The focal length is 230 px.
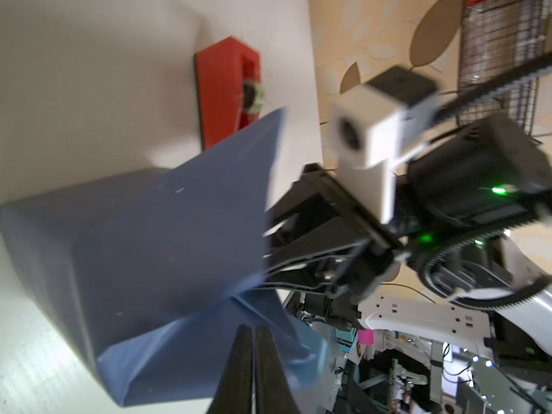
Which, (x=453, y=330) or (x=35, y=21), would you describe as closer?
(x=35, y=21)

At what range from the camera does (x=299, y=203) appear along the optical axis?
18.5 cm

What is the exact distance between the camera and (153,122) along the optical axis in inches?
9.53

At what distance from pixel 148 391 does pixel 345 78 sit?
0.754 meters

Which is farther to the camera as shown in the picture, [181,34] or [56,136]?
[181,34]

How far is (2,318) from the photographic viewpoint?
147 mm

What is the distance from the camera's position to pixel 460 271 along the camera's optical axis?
0.236 metres

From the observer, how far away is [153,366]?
99 millimetres

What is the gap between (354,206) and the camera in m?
0.181

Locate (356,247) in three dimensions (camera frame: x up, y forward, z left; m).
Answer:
(-0.026, 0.164, -0.054)

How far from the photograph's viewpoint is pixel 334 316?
52.6 cm

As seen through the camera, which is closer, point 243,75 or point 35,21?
point 35,21

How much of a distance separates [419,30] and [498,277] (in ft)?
1.902

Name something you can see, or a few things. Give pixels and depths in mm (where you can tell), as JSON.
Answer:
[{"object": "red tape dispenser", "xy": [226, 89], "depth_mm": 269}, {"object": "paper", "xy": [158, 234]}]

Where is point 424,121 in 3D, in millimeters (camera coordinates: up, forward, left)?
(44, 136, -81)

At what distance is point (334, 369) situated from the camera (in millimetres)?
862

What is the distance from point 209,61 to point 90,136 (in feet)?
0.519

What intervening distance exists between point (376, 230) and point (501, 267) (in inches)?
6.66
